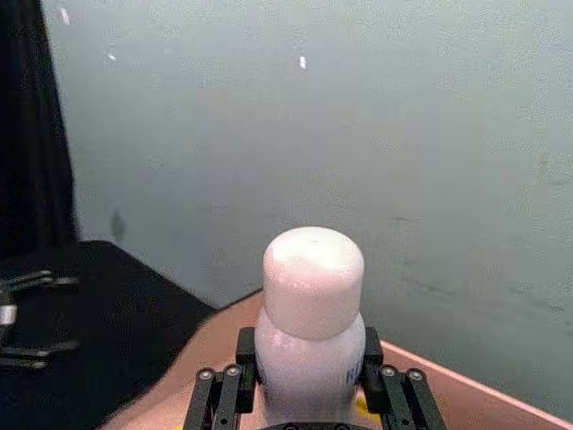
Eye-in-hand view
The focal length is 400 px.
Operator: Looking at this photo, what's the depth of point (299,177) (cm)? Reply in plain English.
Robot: I'd say 44.9 centimeters.
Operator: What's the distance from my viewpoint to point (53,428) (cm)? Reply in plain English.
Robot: The depth is 39.1 centimeters.
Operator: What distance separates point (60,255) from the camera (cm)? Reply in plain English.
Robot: Roughly 76.9 centimeters from the viewpoint.
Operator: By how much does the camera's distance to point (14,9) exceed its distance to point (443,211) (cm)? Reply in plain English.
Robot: Approximately 44.6 centimeters.
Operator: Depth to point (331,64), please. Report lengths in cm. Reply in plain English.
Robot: It's roughly 38.7 centimeters from the lens.
